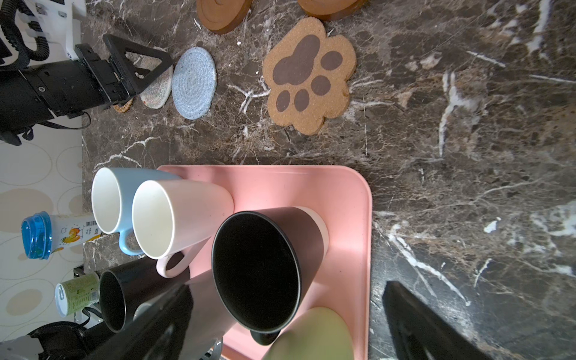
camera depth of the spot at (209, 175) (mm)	323
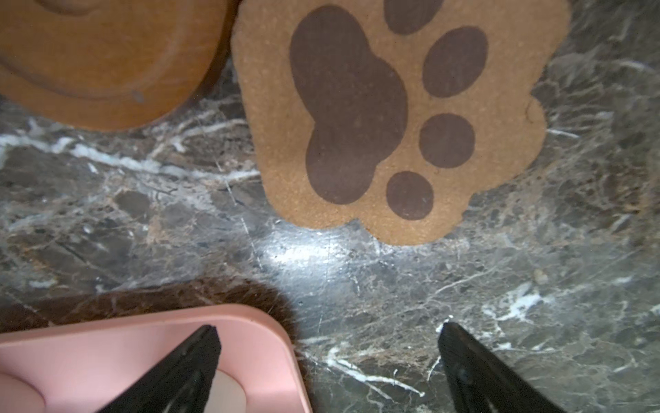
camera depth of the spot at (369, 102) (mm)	96
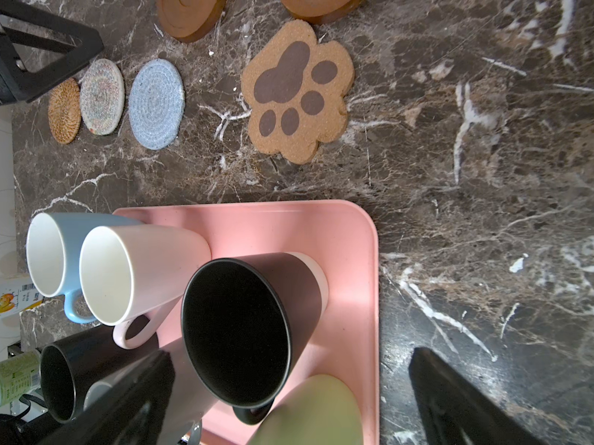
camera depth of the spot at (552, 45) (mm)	169
